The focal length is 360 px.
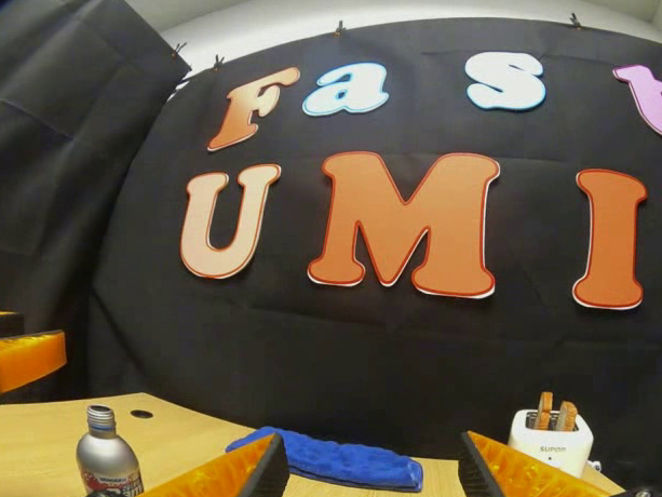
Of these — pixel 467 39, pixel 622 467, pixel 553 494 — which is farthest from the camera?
pixel 467 39

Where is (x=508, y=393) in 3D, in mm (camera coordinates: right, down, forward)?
(323, 298, 522)

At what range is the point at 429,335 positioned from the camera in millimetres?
607

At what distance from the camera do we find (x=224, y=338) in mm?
786

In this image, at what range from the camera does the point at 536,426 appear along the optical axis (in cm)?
38.5

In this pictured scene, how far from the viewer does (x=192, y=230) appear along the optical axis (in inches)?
36.85

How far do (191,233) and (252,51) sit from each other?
43.60 inches

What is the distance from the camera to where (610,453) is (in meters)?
0.378

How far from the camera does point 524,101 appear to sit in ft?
2.141

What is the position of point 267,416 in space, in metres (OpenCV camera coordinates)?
(-0.158, 0.430, 0.701)

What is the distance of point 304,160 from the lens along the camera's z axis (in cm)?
85.4

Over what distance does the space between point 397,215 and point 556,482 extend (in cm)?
63.9

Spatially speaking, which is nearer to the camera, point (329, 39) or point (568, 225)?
point (568, 225)

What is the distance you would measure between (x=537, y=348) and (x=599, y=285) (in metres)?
0.175

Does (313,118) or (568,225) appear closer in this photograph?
(568,225)

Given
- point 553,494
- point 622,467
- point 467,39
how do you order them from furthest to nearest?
1. point 467,39
2. point 622,467
3. point 553,494

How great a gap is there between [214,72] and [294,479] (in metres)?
1.642

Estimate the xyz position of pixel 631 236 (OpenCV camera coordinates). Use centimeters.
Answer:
(53.9, -4.8, 45.4)

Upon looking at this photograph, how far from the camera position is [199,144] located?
1086 mm

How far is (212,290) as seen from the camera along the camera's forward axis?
0.836 metres

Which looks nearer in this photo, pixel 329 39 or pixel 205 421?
pixel 205 421

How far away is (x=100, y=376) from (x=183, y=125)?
3.487ft

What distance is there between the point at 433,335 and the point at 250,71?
126.4 centimetres
